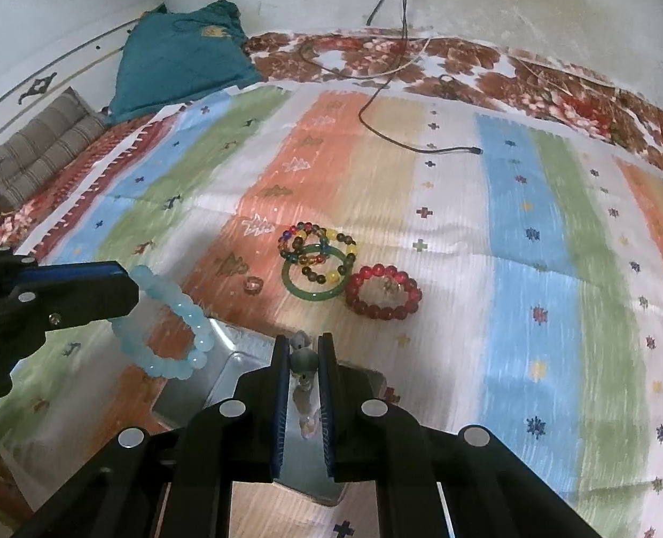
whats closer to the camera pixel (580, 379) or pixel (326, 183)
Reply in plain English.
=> Pixel (580, 379) is closest.
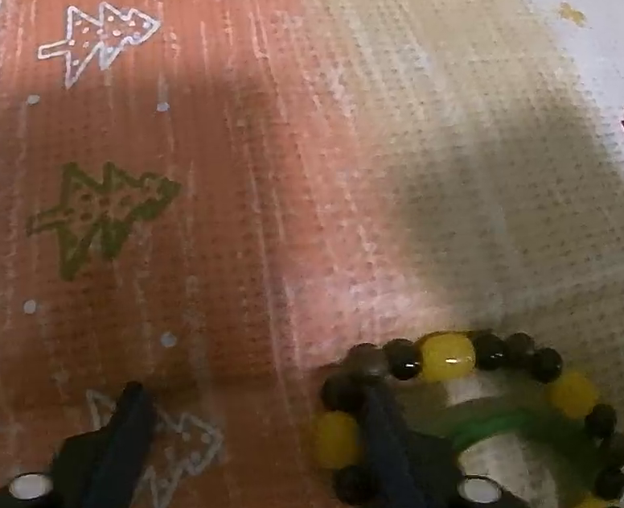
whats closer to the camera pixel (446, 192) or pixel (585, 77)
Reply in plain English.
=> Pixel (446, 192) is closest.
